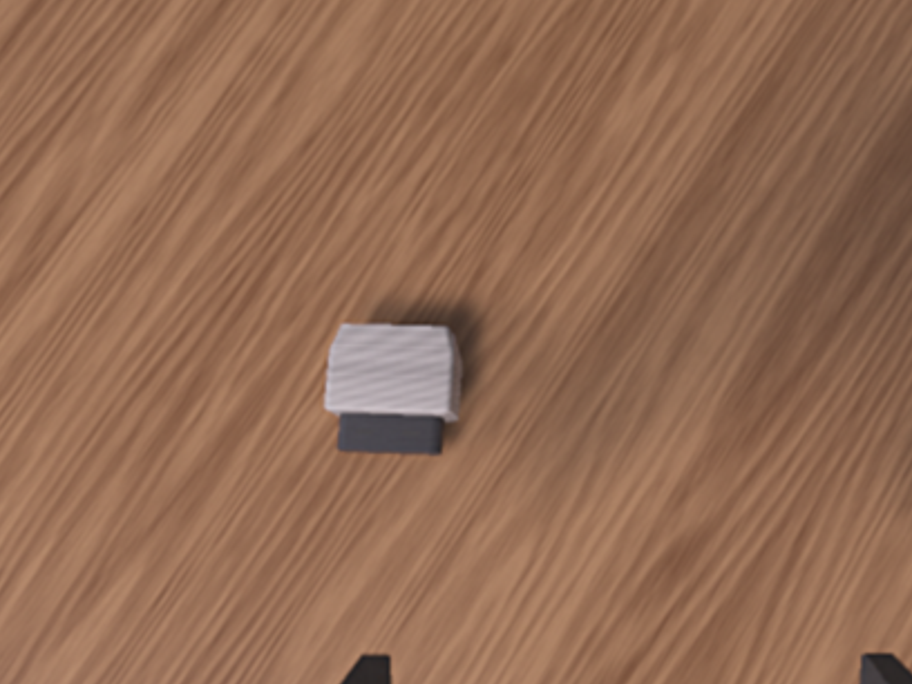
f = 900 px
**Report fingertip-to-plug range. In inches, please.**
3.3 inches

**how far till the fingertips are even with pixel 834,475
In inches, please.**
2.2 inches

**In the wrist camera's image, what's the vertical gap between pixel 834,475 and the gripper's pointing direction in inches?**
0.8 inches up

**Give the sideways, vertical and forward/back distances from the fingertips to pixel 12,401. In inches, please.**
5.6 inches to the left, 1.3 inches up, 2.9 inches forward

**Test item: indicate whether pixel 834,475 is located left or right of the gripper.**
Right

